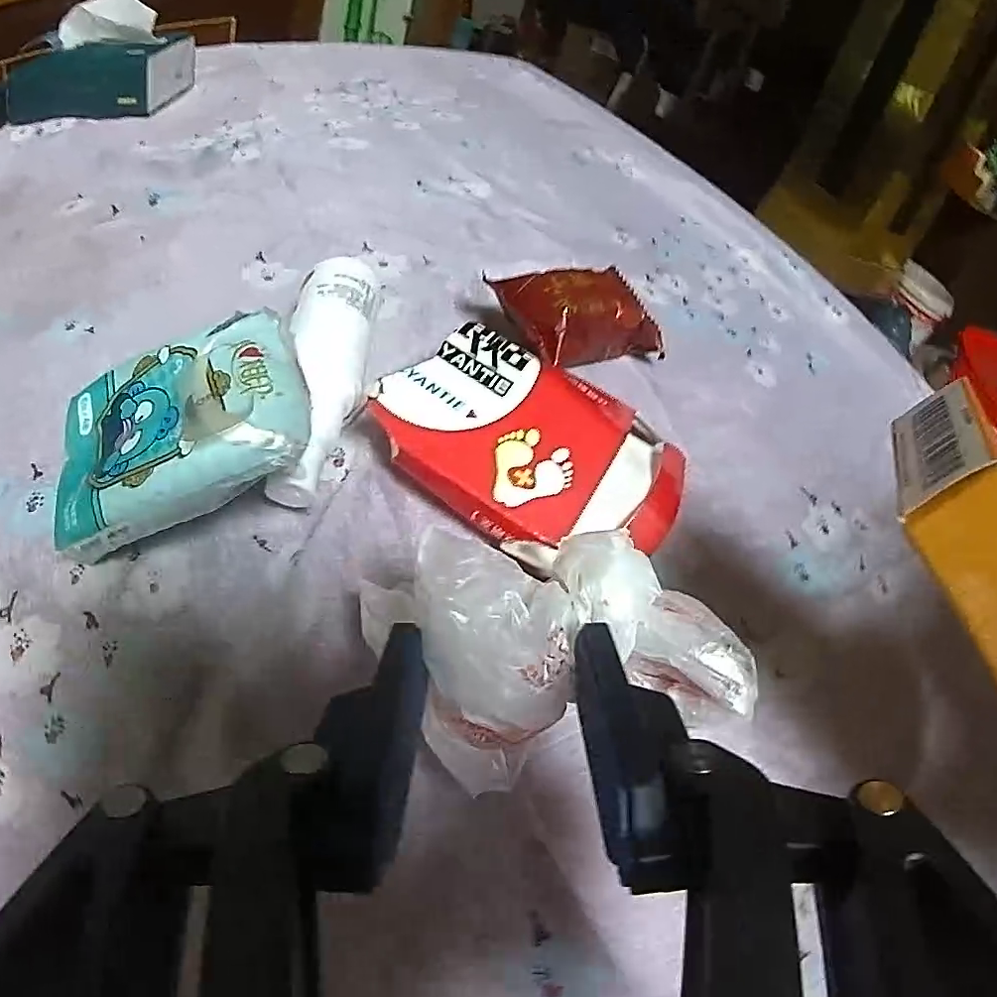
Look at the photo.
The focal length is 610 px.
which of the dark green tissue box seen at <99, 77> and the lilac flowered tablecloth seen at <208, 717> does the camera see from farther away The dark green tissue box
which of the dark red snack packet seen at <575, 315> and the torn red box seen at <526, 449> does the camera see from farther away The dark red snack packet
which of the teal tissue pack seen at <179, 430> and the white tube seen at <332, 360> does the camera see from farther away The white tube
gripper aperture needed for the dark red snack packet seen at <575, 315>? 4 cm
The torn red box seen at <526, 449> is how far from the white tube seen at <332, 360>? 6 cm
